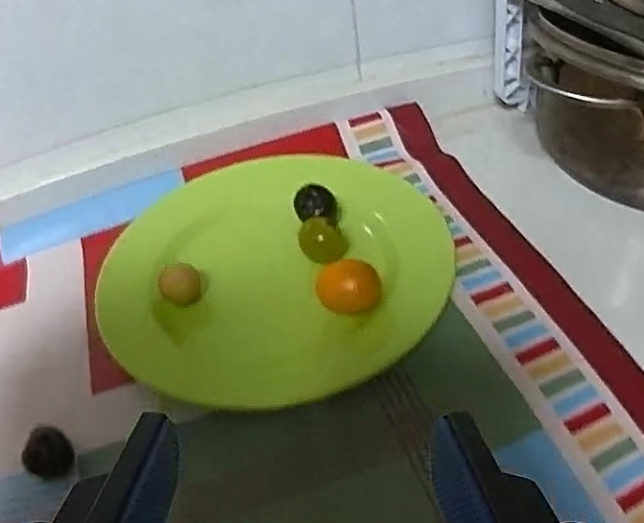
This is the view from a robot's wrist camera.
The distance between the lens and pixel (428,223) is 36.7 cm.
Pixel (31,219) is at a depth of 42.8 cm.
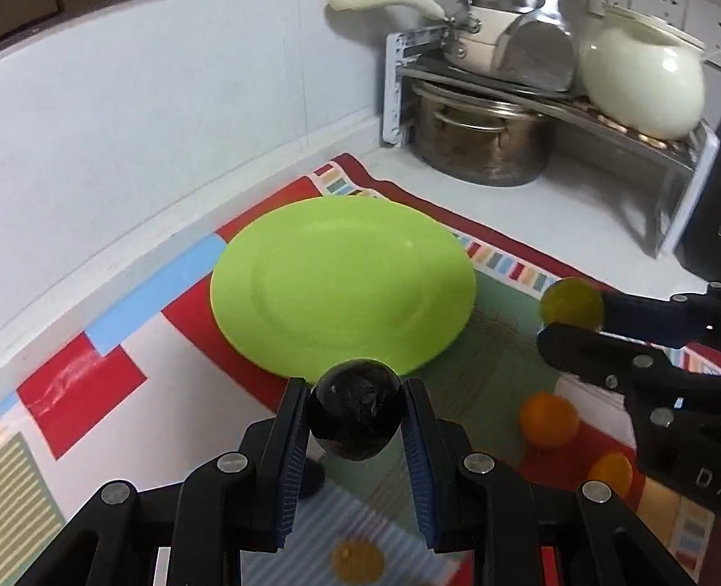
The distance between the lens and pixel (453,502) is 7.1 cm.
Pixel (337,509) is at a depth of 21.3 cm.
